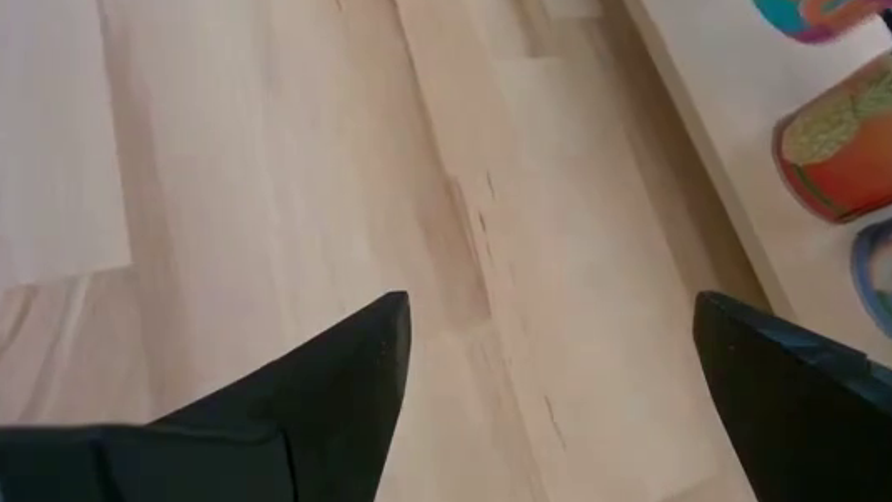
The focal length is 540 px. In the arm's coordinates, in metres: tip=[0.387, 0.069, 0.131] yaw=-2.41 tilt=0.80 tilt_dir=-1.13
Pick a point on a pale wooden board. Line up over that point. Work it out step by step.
Pale wooden board: pixel (52, 207)
Where the gripper would land: (438, 383)
Error right in the picture ≈ -0.162 m
Error up in the picture ≈ 0.062 m
Picture right, in the arm's axes = (cos(yaw), sin(yaw)) = (cos(-2.41), sin(-2.41)) = (-0.744, -0.668)
Picture up, in the arm's axes = (-sin(yaw), cos(yaw)) = (0.668, -0.744)
Move = error right × picture right + error up × picture up = -0.162 × (-0.744, -0.668) + 0.062 × (0.668, -0.744) = (0.162, 0.062) m
New position = tip + move = (0.387, 0.069) + (0.162, 0.062) = (0.549, 0.131) m
Distance to move = √(0.162² + 0.062²) = 0.173 m
Already lined up (within 0.02 m)? 0.173 ≥ 0.02, so no
